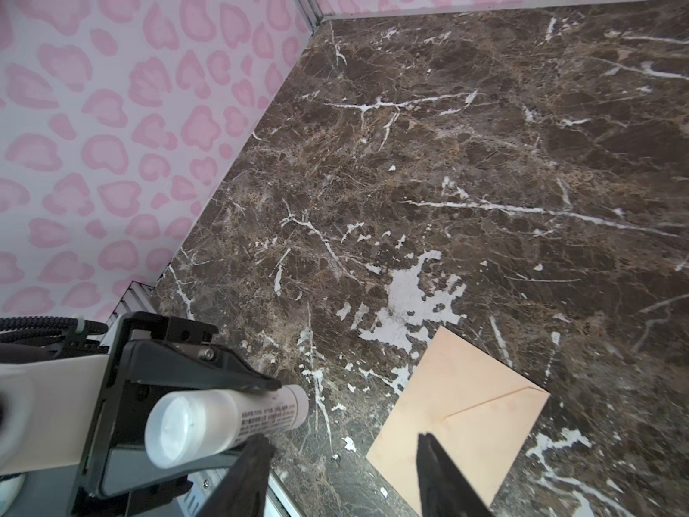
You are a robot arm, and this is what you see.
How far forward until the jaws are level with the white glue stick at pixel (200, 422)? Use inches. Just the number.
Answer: 0.7
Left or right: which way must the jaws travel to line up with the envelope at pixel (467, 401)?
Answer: right
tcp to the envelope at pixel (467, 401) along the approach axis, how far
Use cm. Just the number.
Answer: 13.9
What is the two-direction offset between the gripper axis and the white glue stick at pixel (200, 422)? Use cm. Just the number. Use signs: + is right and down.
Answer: (-5.6, 2.2)
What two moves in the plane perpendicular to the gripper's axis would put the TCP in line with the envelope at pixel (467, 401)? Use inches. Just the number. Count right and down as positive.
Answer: (5.2, 6.5)
